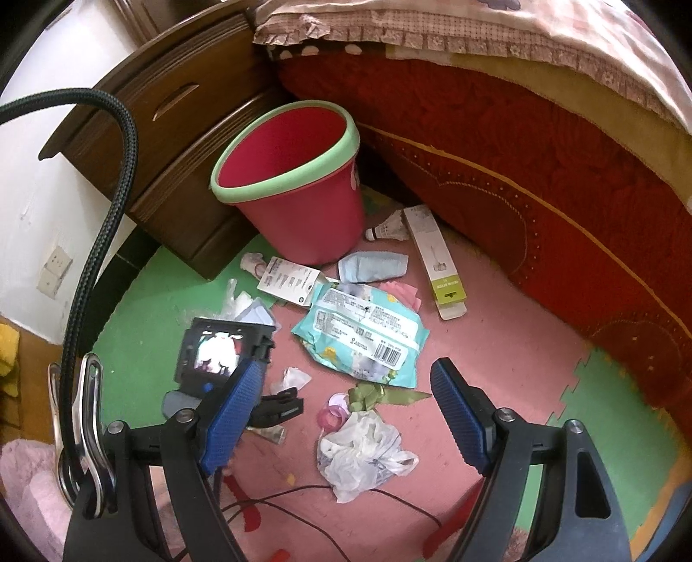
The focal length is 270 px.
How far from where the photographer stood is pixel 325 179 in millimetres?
315

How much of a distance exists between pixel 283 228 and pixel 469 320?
34.6cm

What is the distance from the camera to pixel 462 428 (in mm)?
81

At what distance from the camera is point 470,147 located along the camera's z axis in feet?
0.962

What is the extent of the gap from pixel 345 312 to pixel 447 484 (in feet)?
1.108

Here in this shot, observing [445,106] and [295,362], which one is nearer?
[445,106]

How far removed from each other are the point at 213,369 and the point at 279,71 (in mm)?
524

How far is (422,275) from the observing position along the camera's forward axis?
47.5cm

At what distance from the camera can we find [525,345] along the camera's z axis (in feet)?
1.234

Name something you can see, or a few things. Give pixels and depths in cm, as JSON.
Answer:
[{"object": "crumpled white bag", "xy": [363, 454], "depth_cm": 33.3}, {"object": "white carton", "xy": [290, 281], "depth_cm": 49.9}, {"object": "pouch", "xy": [296, 378], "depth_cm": 43.2}, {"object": "wooden nightstand", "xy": [173, 143], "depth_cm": 34.3}, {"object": "shuttlecock", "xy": [385, 231], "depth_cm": 49.9}, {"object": "long white box", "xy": [435, 264], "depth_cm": 43.7}]

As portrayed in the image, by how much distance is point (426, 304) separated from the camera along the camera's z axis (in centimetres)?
45.2

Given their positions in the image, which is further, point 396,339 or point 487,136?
point 396,339

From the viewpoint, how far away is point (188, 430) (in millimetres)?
65

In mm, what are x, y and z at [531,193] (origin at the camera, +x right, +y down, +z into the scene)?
(245, -125, 269)

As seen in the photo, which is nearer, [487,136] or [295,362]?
[487,136]

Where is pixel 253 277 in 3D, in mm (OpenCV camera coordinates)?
(-203, -24, 568)

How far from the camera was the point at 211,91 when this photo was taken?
1.078 ft

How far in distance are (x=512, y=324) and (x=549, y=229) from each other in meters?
0.187
